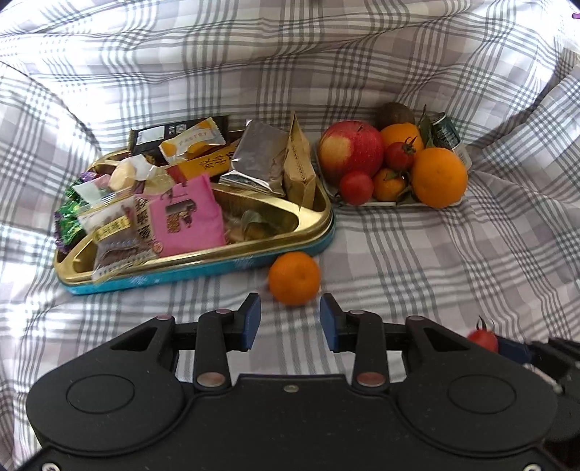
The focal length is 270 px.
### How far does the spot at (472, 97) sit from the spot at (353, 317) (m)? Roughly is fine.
Approximately 0.40 m

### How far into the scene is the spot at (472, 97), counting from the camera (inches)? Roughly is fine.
Approximately 12 in

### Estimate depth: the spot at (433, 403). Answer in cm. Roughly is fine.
Approximately 5 cm

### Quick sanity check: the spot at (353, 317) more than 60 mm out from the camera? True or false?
True

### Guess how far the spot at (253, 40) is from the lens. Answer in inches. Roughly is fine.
Approximately 9 in

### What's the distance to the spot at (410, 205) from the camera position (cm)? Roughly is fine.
Approximately 28 cm

